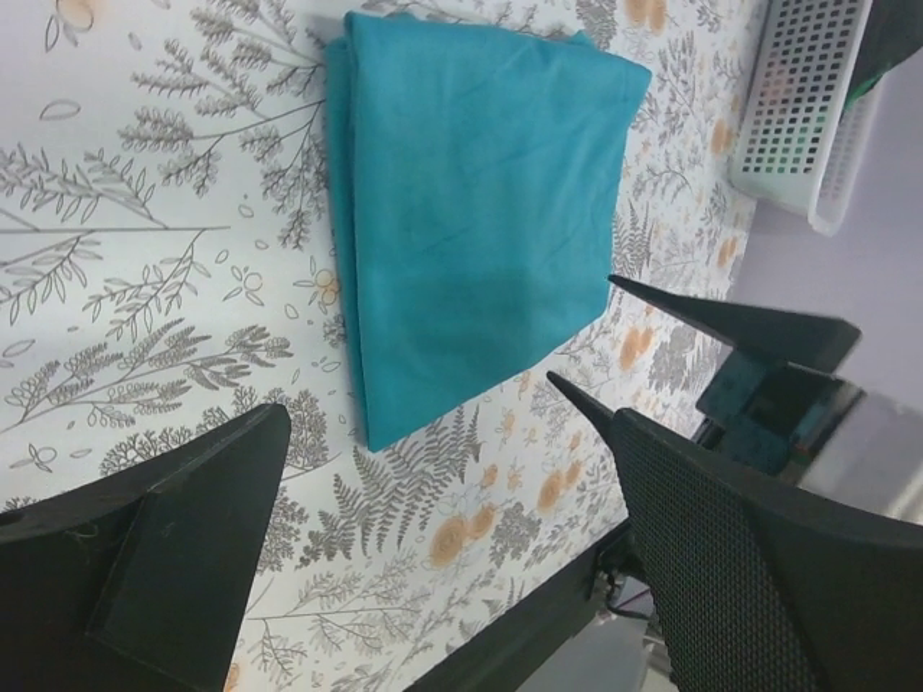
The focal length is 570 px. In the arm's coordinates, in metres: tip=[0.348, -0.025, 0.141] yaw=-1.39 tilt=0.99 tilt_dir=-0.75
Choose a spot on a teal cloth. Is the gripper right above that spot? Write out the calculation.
Teal cloth: pixel (476, 137)
Going straight down, the gripper lands at: (202, 325)
Error right in the picture: about 0.145 m
Error up in the picture: about 0.071 m
Picture right, in the arm's axes = (cos(yaw), sin(yaw)) = (cos(-1.39), sin(-1.39)) = (0.180, -0.984)
Picture up, in the arm's axes = (-sin(yaw), cos(yaw)) = (0.984, 0.180)
Move = error right * picture right + error up * picture up = 0.145 * (0.180, -0.984) + 0.071 * (0.984, 0.180) = (0.096, -0.130) m
New position = tip + move = (0.348, -0.025) + (0.096, -0.130) = (0.444, -0.155) m
Length of the move = sqrt(0.096^2 + (-0.130)^2) = 0.162 m
Lined up (within 0.02 m)? 0.162 >= 0.02, so no
